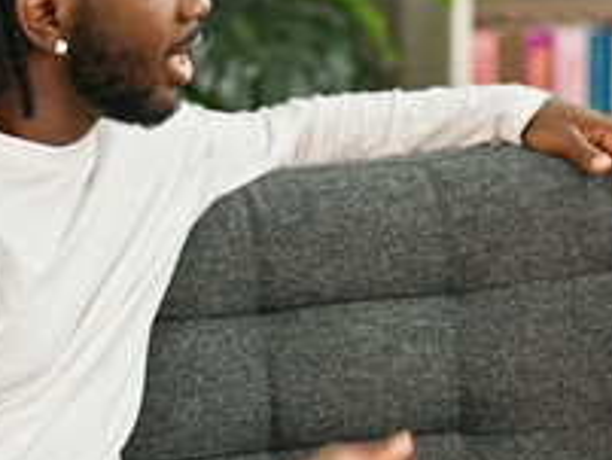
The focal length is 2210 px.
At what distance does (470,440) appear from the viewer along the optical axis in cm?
212

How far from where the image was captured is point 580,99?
12.4 feet

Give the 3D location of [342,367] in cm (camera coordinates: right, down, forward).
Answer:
(3, 13, 206)

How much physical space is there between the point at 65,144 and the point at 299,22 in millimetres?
1781

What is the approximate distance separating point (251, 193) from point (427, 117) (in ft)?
0.72

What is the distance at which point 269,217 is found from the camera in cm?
207

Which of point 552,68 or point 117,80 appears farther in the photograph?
point 552,68

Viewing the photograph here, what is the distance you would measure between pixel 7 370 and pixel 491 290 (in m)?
0.56

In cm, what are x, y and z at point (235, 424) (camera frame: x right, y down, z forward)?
(-6, 18, 203)

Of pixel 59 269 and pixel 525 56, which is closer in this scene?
pixel 59 269

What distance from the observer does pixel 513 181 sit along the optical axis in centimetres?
216

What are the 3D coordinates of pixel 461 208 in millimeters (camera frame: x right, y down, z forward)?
(150, -21, 2130)

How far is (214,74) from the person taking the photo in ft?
11.5

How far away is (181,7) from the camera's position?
182 centimetres

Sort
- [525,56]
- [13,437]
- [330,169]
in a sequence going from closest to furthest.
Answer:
[13,437], [330,169], [525,56]

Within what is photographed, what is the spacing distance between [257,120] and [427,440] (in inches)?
13.7

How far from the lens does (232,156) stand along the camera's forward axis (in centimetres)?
207

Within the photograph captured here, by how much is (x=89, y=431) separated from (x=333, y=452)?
12.2 inches

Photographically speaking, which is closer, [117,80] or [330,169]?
[117,80]

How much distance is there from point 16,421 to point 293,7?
1.95m

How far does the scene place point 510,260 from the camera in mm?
2136

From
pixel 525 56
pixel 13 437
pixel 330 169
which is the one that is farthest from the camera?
pixel 525 56

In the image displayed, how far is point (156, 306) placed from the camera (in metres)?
1.96
